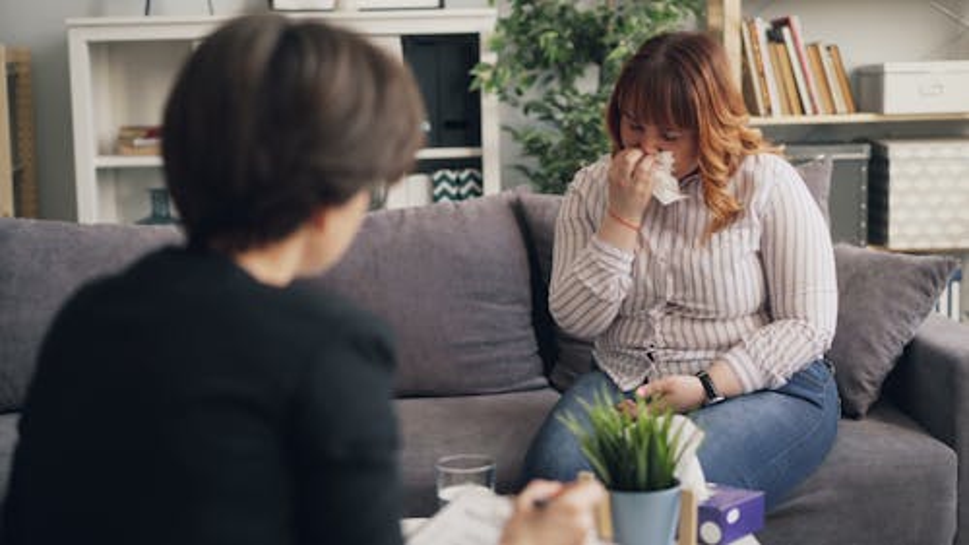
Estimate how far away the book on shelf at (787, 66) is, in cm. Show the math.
Endpoints: (775, 28), (798, 114)
Physical size ≈ 24.1 cm
Apparent size = sqrt((798 - 775)^2 + (114 - 28)^2) = 89 px
Focal length ≈ 1380 px
Depth = focal length * physical size / apparent size = 1380 * 24.1 / 89 = 373.7 cm
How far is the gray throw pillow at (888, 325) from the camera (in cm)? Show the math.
Endpoints: (858, 246), (858, 418)
Physical size ≈ 29.0 cm
Apparent size = 418 - 246 = 172 px
Depth = focal length * physical size / apparent size = 1380 * 29.0 / 172 = 232.7 cm
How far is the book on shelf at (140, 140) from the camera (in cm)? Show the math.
Endpoints: (115, 141), (161, 140)
Physical size ≈ 12.9 cm
Apparent size = sqrt((161 - 115)^2 + (141 - 140)^2) = 46 px
Depth = focal length * physical size / apparent size = 1380 * 12.9 / 46 = 387.0 cm
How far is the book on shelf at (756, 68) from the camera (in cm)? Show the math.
Endpoints: (746, 20), (760, 116)
Physical size ≈ 26.1 cm
Apparent size = sqrt((760 - 746)^2 + (116 - 20)^2) = 97 px
Depth = focal length * physical size / apparent size = 1380 * 26.1 / 97 = 371.3 cm
